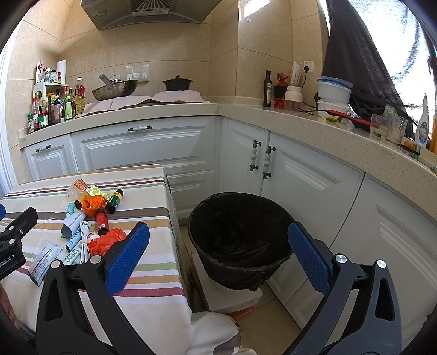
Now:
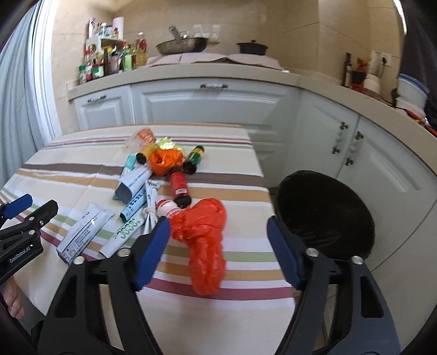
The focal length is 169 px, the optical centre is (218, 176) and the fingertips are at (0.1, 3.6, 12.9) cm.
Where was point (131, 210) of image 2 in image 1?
[72, 243]
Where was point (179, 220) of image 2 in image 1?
[94, 244]
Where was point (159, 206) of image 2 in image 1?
[87, 238]
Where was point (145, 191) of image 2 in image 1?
[80, 229]
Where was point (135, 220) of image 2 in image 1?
[75, 250]
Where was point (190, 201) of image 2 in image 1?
[107, 232]
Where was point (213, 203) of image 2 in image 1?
[115, 231]
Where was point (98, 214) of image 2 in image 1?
[52, 248]
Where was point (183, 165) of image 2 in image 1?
[105, 206]
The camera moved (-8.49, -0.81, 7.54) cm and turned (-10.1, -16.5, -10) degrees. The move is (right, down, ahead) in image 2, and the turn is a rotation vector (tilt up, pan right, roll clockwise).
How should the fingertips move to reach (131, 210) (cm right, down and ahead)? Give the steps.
Same point in image 1: (72, 243)
Lens distortion: too large to triangulate
Depth by eye ≈ 18.1 cm
Right of the camera ≈ -10.6 cm
Down from the camera ≈ 4.2 cm
Offset = (right, down, depth) - fingertips = (-10.6, 4.2, 18.1) - (0.1, 3.6, 12.9) = (-10.7, 0.6, 5.2) cm
Between the fingers? no
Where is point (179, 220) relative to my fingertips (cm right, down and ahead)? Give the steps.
Same point in image 1: (94, 244)
Lens distortion: too large to triangulate
Depth by eye ≈ 14.2 cm
Right of the camera ≈ -3.5 cm
Down from the camera ≈ 3.9 cm
Offset = (right, down, depth) - fingertips = (-3.5, 3.9, 14.2) - (0.1, 3.6, 12.9) = (-3.6, 0.3, 1.3) cm
Between the fingers? maybe
